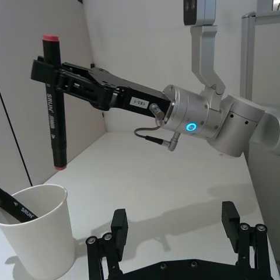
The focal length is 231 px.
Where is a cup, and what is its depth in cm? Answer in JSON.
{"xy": [38, 234], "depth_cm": 27.8}
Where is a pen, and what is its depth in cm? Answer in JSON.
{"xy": [54, 125], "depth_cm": 25.9}
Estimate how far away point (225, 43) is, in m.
0.719
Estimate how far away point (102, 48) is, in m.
0.781
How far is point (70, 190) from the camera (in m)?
0.534
